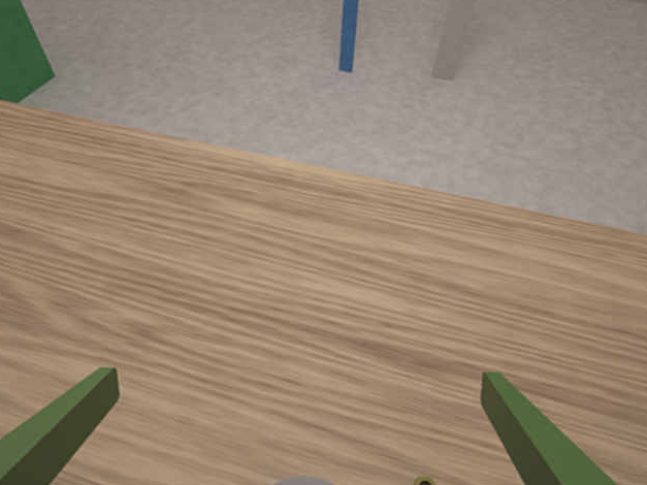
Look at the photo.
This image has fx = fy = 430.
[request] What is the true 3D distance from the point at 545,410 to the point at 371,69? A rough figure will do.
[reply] 2.6 metres.
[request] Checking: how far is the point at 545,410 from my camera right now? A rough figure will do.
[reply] 0.4 metres.
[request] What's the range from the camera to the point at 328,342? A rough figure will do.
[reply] 0.5 metres.
